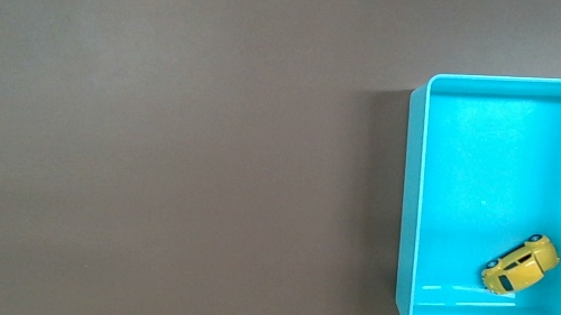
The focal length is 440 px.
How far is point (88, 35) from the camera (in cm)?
54.8
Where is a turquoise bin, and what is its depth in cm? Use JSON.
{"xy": [514, 159], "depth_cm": 58.3}
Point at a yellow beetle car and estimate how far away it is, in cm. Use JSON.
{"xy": [514, 271], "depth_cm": 57.2}
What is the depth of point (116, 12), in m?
0.55
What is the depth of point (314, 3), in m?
0.55
